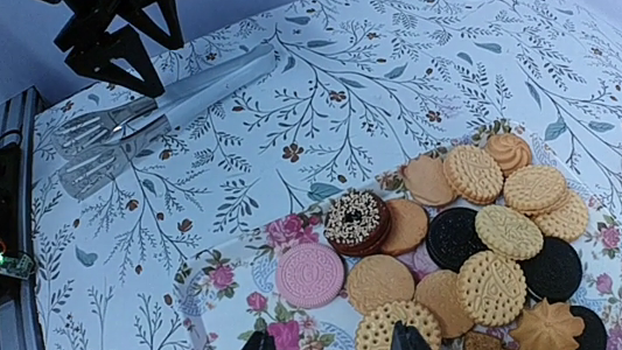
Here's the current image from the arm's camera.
Measured point to point, the flowered tray at (229,300) and the pink cookie at (309,277) are 6 cm apart.
A grasp on the pink cookie at (309,277) requires a jaw opening of about 4 cm.
Relative to the camera, the pink cookie at (309,277) sits at a depth of 24 cm.
